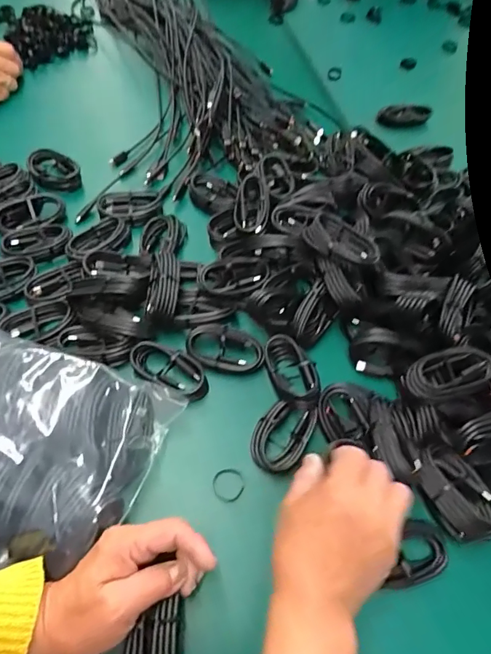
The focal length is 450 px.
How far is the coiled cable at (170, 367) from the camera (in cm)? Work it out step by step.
Opposite edges: (130, 351), (208, 388)
Physical span ≈ 8.0 cm
Apparent span = √((208 − 130)² + (388 − 351)²) = 86 px
Depth = focal length × physical span ÷ apparent span = 450 × 8.0 ÷ 86 = 41.9 cm
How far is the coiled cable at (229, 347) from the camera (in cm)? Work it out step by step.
Opposite edges: (185, 339), (264, 362)
Physical span ≈ 7.8 cm
Apparent span = √((264 − 185)² + (362 − 339)²) = 82 px
Depth = focal length × physical span ÷ apparent span = 450 × 7.8 ÷ 82 = 42.8 cm
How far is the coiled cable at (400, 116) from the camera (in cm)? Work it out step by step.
Opposite edges: (376, 117), (430, 116)
Physical span ≈ 8.0 cm
Apparent span = √((430 − 376)² + (117 − 116)²) = 54 px
Depth = focal length × physical span ÷ apparent span = 450 × 8.0 ÷ 54 = 66.7 cm
